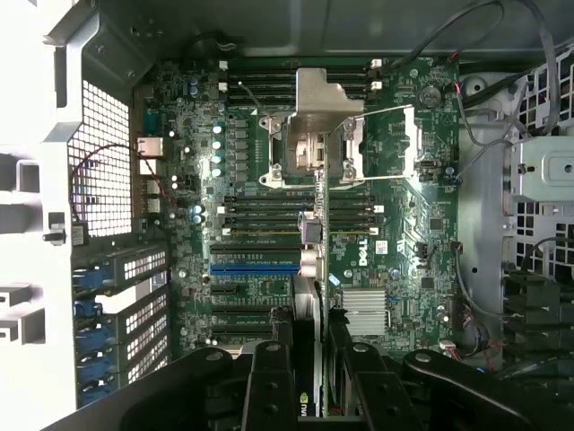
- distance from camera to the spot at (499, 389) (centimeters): 8.5
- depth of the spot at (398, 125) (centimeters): 34.1
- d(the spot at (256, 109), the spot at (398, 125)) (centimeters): 13.8
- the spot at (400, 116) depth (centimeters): 34.0
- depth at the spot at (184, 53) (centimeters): 33.3
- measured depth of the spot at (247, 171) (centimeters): 34.7
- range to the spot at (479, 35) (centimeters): 30.0
